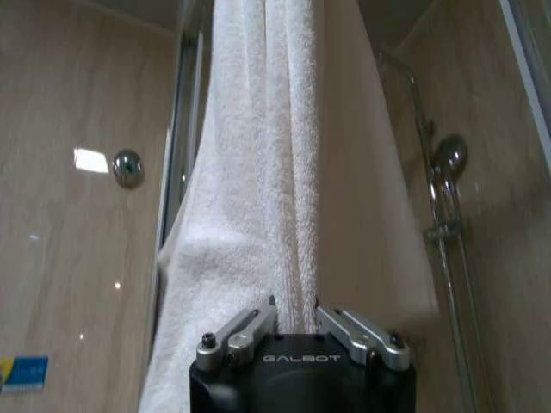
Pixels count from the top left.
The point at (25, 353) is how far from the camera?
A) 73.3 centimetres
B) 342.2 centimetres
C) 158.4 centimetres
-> A
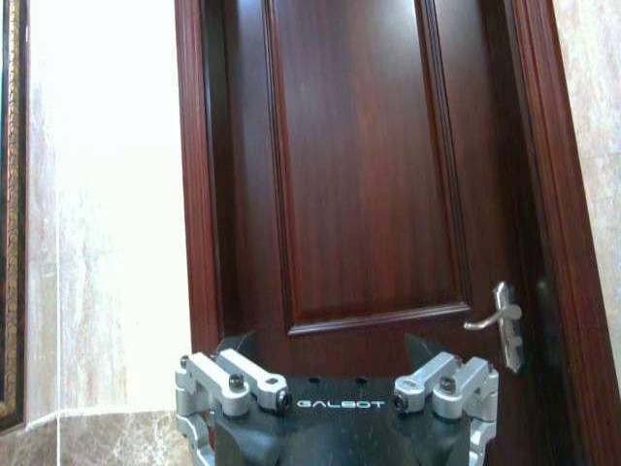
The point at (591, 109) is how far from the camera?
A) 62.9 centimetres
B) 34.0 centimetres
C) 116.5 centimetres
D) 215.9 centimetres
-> A
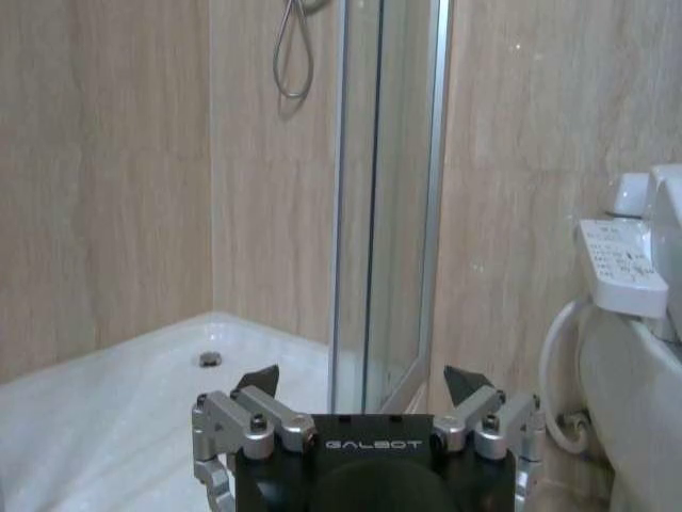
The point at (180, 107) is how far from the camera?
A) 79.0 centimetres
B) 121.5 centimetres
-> B
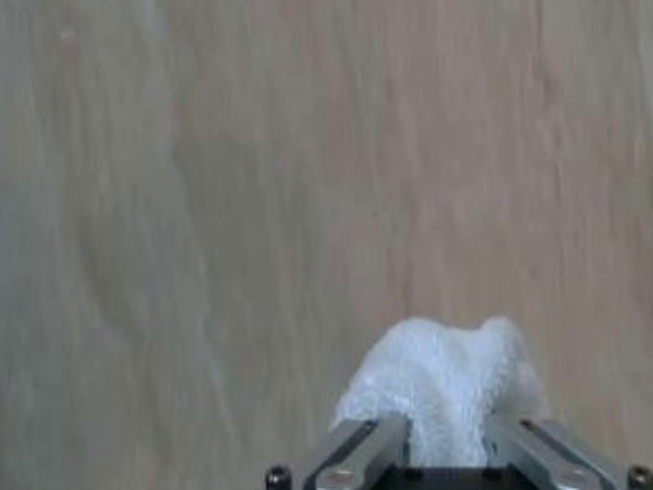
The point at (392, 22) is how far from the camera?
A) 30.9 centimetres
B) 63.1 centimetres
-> A
